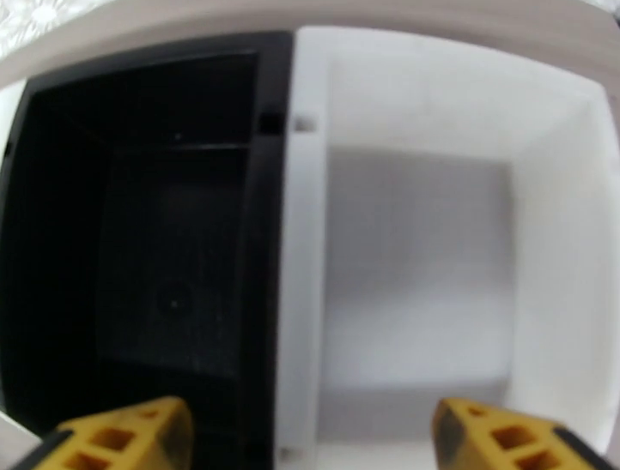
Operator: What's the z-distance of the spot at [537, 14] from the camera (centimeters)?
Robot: Roughly 18.7 centimeters.
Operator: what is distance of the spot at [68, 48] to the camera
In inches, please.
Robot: Depth: 7.9 inches.
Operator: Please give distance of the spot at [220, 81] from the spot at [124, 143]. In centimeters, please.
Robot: Estimated: 8.5 centimeters.
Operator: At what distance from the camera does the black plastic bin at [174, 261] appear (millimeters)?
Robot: About 168 millimeters from the camera.
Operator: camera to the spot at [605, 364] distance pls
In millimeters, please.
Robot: I'd estimate 85 millimeters.
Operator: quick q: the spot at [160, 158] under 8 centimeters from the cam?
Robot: no
